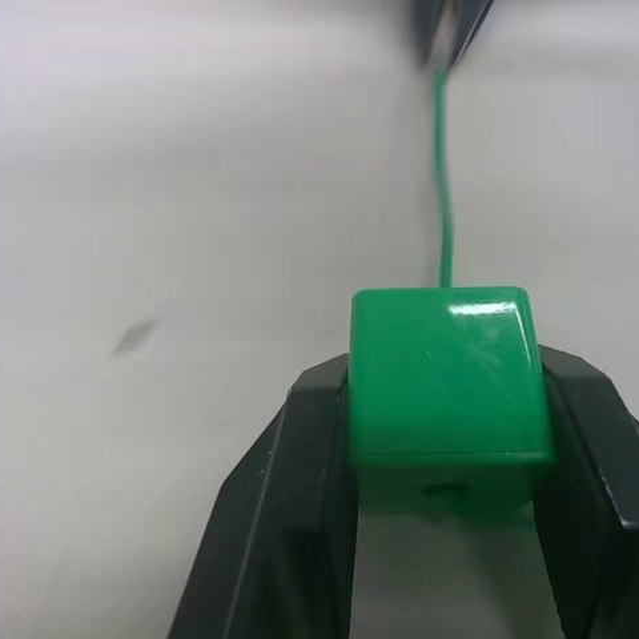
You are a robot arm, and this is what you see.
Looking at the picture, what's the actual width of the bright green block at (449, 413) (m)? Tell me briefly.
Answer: Probably around 0.027 meters.
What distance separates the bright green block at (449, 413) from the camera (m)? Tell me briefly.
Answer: The bright green block at (449, 413) sits about 0.070 meters away.
